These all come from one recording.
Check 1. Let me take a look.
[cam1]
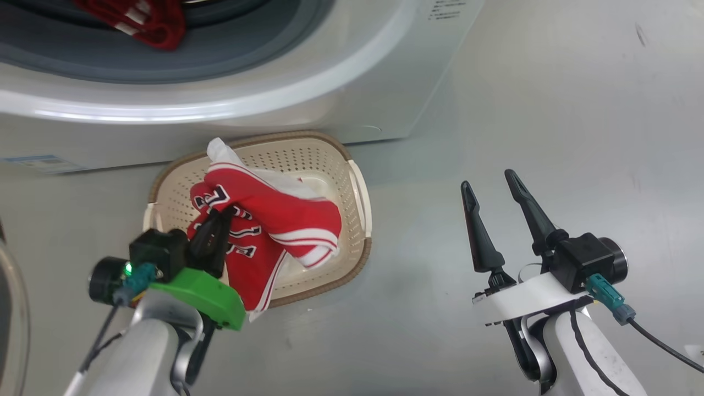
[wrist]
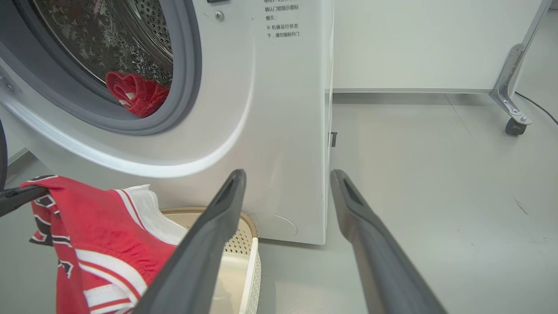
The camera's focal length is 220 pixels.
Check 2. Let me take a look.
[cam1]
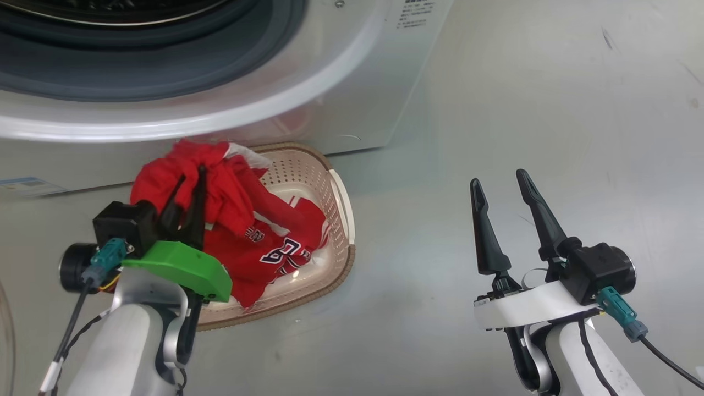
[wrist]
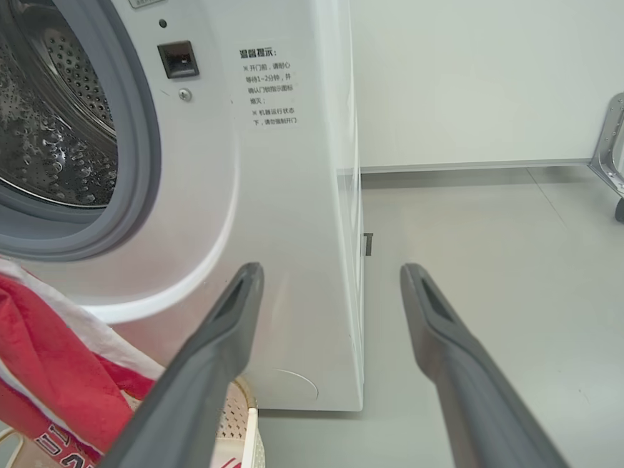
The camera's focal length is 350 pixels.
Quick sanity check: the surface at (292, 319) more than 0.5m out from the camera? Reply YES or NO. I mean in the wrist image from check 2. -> NO
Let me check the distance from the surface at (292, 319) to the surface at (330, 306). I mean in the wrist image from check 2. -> A straight line from the surface at (292, 319) to the surface at (330, 306) would be 0.040m long.
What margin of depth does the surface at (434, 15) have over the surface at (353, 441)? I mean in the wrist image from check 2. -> Seen from the camera, the surface at (434, 15) lies further off than the surface at (353, 441) by about 0.216m.
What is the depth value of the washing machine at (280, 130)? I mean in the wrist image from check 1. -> The washing machine at (280, 130) is at a depth of 0.240m.
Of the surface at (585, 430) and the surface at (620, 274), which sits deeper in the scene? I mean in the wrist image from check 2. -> Of the surface at (585, 430) and the surface at (620, 274), the one sitting further away is the surface at (620, 274).
